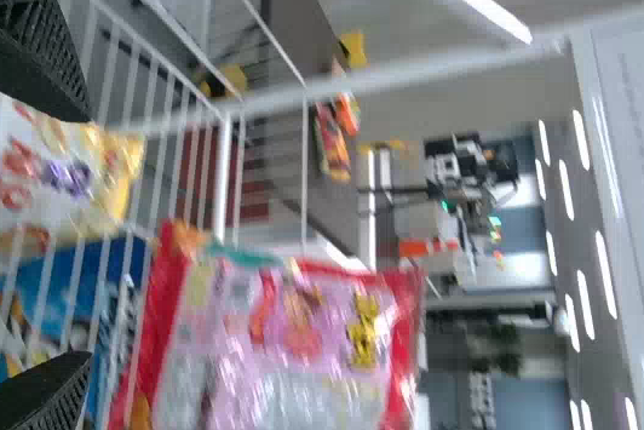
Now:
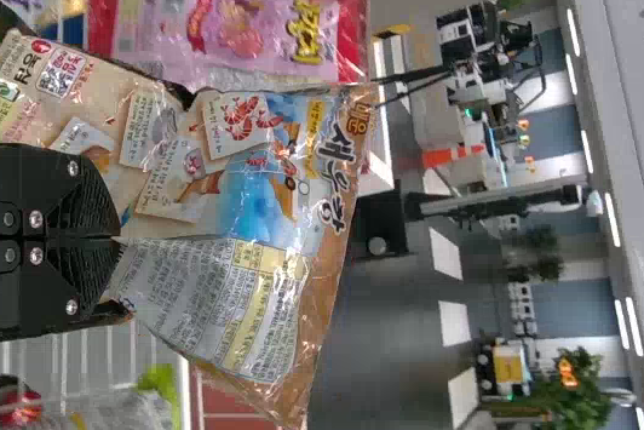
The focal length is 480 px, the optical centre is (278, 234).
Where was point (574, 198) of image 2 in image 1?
[543, 314]
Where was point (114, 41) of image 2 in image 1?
[175, 327]
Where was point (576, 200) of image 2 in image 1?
[545, 317]
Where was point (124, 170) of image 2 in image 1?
out of view
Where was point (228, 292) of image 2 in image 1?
out of view
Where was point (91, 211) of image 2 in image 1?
out of view
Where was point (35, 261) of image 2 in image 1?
out of view
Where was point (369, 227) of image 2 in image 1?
hidden
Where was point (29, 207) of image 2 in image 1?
out of view
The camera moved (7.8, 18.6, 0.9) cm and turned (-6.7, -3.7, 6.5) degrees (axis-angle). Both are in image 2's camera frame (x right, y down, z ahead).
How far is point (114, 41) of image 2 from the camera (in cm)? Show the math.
Same point in image 1: (175, 327)
Lens distortion: small
Corrected for the turn = (175, 327) rotated by (6.7, 3.7, -6.5) degrees = (216, 278)
Shift in y = 278 - 41 = 237 px
Pixels from centre = 278 - 234 = 44 px
Depth = (focal length * move down - pixels from centre * move ahead) / shift = (480 * 18.6 - 44 * 0.9) / 237 = (8928 - 39.6) / 237 = 8888.4 / 237 = 37.5 cm
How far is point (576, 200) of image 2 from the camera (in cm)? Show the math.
Same point in image 1: (545, 317)
Lens distortion: small
Corrected for the turn = (545, 317) rotated by (6.7, 3.7, -6.5) degrees = (589, 229)
Shift in y = 229 - 200 = 29 px
Pixels from centre = 229 - 234 = -5 px
Depth = (focal length * move down - pixels from centre * move ahead) / shift = (480 * 18.6 - (-5) * 0.9) / 29 = (8928 - (-4.5)) / 29 = 8932.5 / 29 = 308.0 cm
